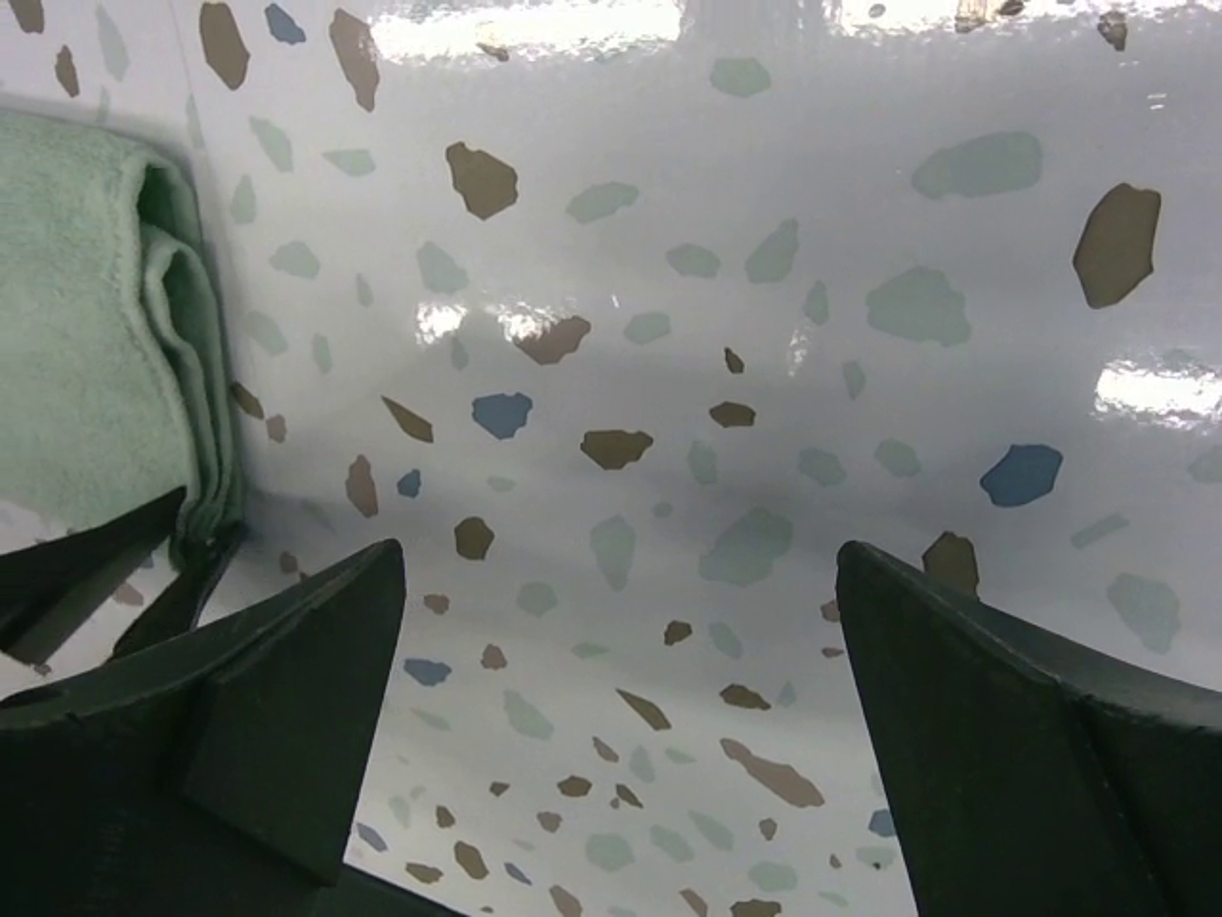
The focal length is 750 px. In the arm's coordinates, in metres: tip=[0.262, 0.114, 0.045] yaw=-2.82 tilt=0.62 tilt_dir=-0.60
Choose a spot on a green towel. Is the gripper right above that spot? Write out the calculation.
Green towel: at (117, 419)
Going straight down, the gripper lands at: (683, 487)
Offset right in the picture ≈ -0.204 m
Offset up in the picture ≈ -0.009 m, ignoring height (the point only appears above the landing spot because of the viewpoint)
Picture right, in the arm's axes = (cos(yaw), sin(yaw)) = (cos(-2.82), sin(-2.82)) = (-0.949, -0.316)
Picture up, in the arm's axes = (-sin(yaw), cos(yaw)) = (0.316, -0.949)
Move = offset right · picture right + offset up · picture up = -0.204 · (-0.949, -0.316) + (-0.009) · (0.316, -0.949) = (0.191, 0.073) m
Goal = tip + move = (0.262, 0.114) + (0.191, 0.073) = (0.453, 0.187) m
Distance to move = √(0.191² + 0.073²) = 0.204 m
Lined up (within 0.02 m)? 0.204 ≥ 0.02, so no
